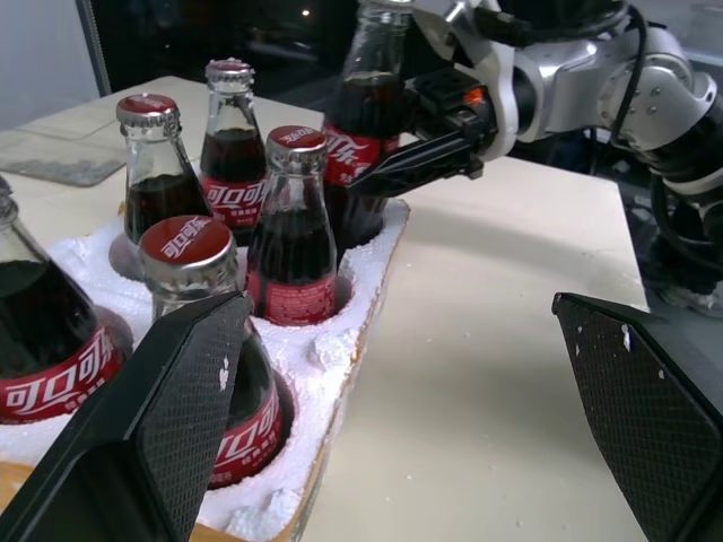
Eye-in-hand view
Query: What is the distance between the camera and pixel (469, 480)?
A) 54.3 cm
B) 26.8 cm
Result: B
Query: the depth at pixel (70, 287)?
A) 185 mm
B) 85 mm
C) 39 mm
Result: A
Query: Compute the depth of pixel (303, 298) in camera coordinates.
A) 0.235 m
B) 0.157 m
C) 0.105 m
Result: A
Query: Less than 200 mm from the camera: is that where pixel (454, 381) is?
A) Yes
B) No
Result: B
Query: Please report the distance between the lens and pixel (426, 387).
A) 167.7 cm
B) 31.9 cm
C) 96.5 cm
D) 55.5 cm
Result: B
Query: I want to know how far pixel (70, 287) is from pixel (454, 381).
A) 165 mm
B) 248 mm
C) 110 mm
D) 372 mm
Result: B
